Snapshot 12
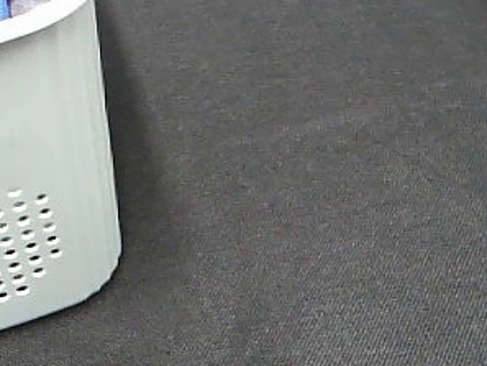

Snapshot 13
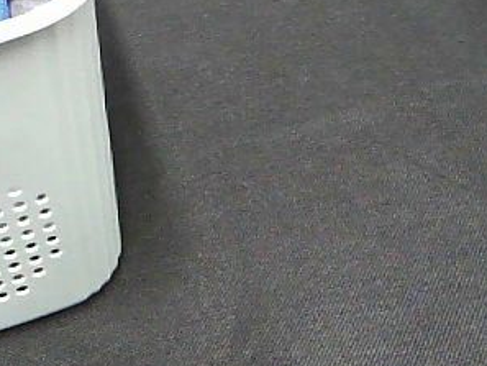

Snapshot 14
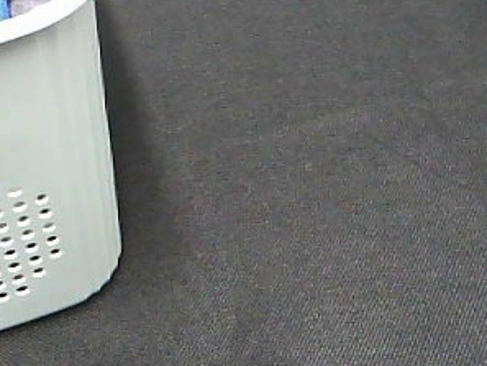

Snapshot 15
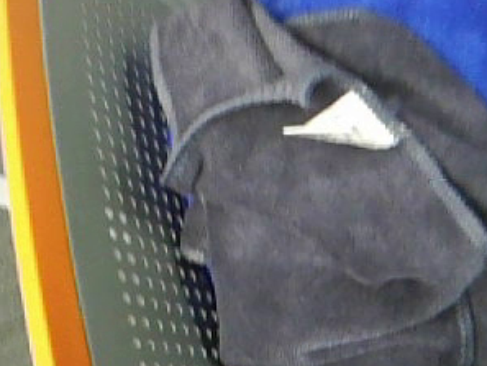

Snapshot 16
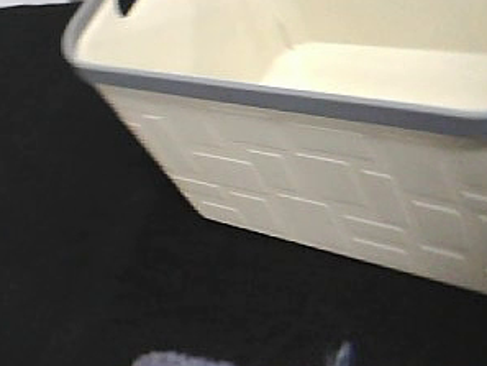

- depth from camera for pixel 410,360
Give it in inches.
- Roughly 22.5in.
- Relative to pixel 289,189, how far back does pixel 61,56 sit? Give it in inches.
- Roughly 14.0in.
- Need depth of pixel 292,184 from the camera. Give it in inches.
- That's 22.7in.
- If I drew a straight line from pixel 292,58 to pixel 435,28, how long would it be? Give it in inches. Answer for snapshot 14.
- They're about 4.0in apart.
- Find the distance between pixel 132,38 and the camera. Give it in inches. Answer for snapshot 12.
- Its depth is about 22.6in.
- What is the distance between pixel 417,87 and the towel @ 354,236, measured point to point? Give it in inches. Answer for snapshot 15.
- I get 2.7in.
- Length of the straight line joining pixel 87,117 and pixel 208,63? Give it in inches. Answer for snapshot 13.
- 9.2in
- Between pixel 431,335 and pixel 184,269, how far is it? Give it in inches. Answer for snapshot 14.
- About 5.1in apart.
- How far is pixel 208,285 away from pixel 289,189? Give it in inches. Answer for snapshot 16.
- Roughly 5.0in in a straight line.
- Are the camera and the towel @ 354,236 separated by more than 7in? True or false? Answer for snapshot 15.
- true
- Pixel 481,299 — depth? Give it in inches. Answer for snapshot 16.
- Somewhere near 23.0in.
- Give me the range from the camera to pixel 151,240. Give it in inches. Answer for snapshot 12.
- I'd say 17.7in.
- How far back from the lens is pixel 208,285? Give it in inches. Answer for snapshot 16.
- It's 26.2in away.
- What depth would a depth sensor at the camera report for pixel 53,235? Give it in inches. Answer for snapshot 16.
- 30.1in or so.
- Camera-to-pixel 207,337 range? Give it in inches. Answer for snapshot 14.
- It's 16.1in away.
